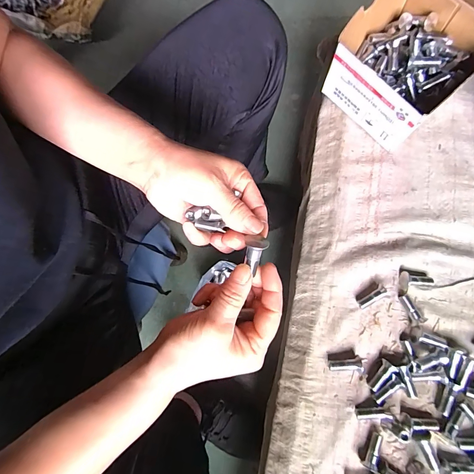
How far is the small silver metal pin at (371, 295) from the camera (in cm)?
36.3
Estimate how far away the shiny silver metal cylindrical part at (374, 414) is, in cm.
33.5
